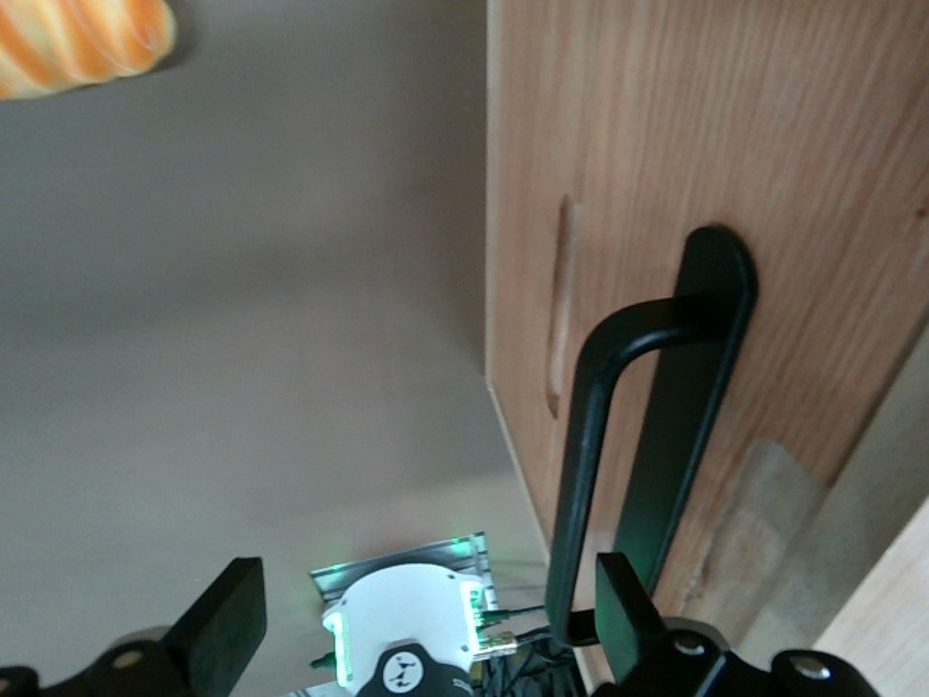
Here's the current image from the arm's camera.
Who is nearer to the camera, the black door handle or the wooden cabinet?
black door handle
